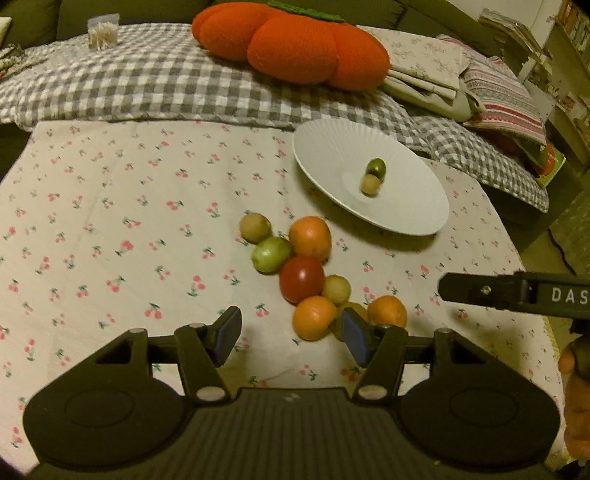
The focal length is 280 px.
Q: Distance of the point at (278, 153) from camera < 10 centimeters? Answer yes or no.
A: no
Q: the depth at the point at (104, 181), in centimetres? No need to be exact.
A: 24 centimeters
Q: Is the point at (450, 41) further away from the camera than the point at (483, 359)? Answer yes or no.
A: yes
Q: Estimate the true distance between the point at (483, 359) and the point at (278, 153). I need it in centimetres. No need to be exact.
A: 32 centimeters
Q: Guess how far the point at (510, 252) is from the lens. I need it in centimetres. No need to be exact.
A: 35 centimeters
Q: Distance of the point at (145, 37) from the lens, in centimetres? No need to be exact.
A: 42 centimeters
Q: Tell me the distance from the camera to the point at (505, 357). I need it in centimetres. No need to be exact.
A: 24 centimeters
